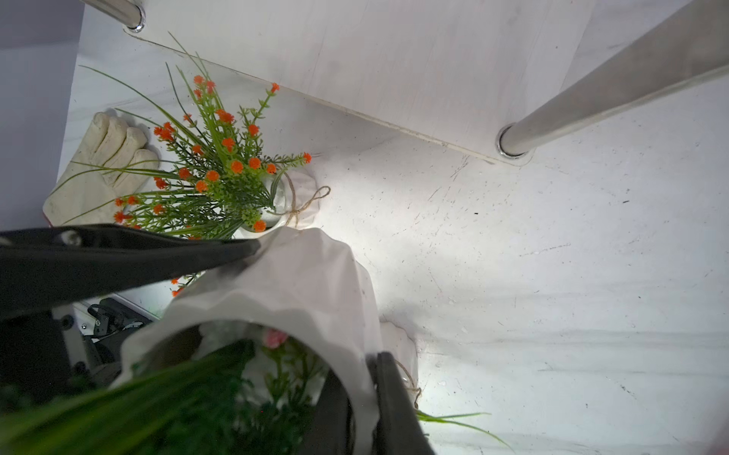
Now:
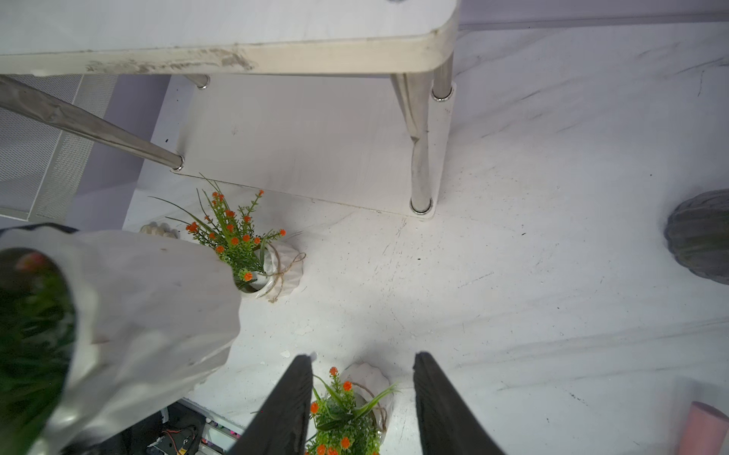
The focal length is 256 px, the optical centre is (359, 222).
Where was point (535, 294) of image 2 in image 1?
[615, 278]
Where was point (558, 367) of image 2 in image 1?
[616, 358]
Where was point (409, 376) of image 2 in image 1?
[439, 342]
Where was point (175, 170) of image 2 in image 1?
[133, 30]
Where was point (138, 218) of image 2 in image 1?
[87, 101]
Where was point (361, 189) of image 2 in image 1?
[425, 105]
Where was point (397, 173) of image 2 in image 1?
[485, 87]
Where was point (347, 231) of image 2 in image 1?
[384, 162]
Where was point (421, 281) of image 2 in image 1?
[473, 241]
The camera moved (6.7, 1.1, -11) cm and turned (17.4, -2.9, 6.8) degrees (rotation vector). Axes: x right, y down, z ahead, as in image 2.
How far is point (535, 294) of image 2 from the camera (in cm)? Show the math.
Match in image 1: (615, 278)
Lens distortion: small
With the camera's turn undone = (615, 278) rotated by (-17.4, 2.9, -6.8) degrees = (683, 335)
Disparity in x = 683 - 535 = 148 px
Pixels from centre = 683 - 359 = 324 px
Depth = (focal length · move right - pixels from centre · move ahead) / disparity = (256 · 6.7 - 324 · (-11)) / 148 = (1715.2 - (-3564)) / 148 = 5279.2 / 148 = 35.7 cm
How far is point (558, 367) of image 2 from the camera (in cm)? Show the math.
Match in image 1: (616, 358)
Lens distortion: small, but non-square pixels can throw off triangulation
Depth ≈ 33.5 cm
